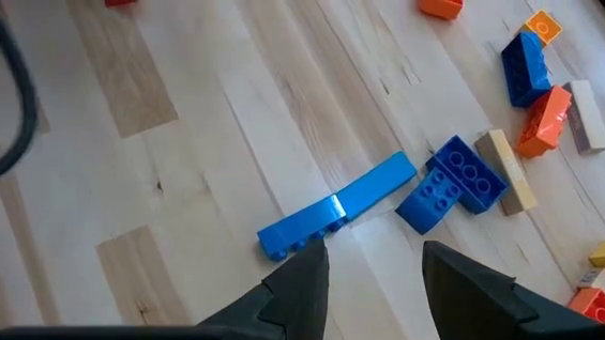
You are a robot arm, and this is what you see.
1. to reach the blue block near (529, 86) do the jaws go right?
yes
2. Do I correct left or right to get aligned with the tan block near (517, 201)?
right
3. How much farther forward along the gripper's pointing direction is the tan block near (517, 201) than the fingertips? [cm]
approx. 18.1 centimetres
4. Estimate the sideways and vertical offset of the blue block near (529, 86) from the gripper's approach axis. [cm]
16.2 centimetres to the right and 3.6 centimetres up
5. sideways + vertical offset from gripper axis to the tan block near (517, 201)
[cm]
13.7 centimetres to the right and 5.6 centimetres down
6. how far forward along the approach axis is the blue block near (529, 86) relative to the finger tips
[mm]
approx. 245 millimetres
